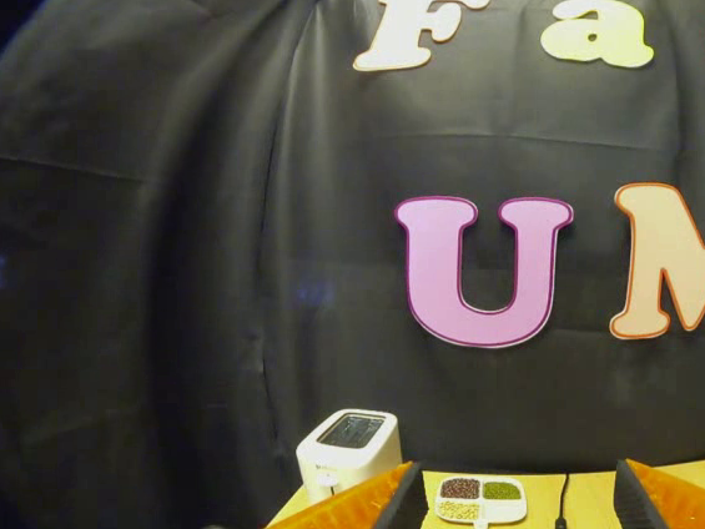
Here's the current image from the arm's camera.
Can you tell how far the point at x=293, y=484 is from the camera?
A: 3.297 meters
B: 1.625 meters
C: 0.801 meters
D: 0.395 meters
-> C
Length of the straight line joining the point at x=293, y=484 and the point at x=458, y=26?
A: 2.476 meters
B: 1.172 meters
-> B
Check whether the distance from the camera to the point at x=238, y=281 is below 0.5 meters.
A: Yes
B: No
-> B
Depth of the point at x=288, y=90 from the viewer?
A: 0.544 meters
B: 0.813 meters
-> B
